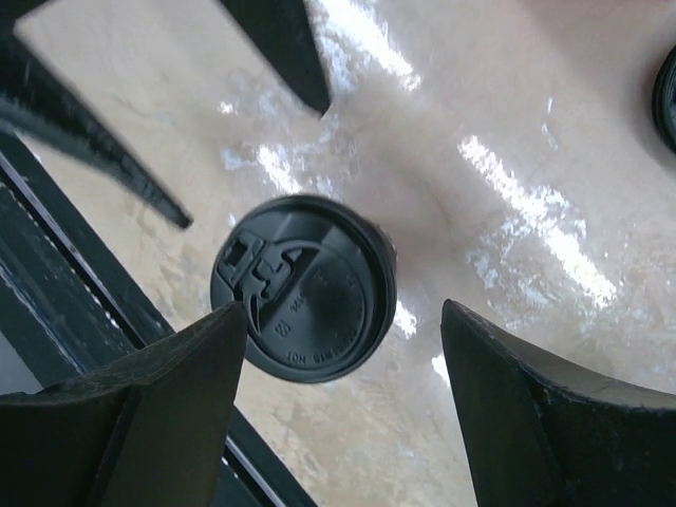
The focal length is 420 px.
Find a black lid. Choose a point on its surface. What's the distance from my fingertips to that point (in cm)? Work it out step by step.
Where the fingertips would meet: at (342, 310), depth ~ 14.9 cm
Black lid: at (308, 266), depth ~ 18.3 cm
Forward = object depth - fingertip depth = 18.3 - 14.9 = 3.4 cm
Right of the fingertips ~ -1.5 cm
Down from the fingertips ~ -1.5 cm
Total distance = sqrt(forward**2 + right**2 + down**2) = sqrt(3.4**2 + (-1.5)**2 + (-1.5)**2) = 4.0 cm
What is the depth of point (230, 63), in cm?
31.0
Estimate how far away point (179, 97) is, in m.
0.325
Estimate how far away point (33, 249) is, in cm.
38.2
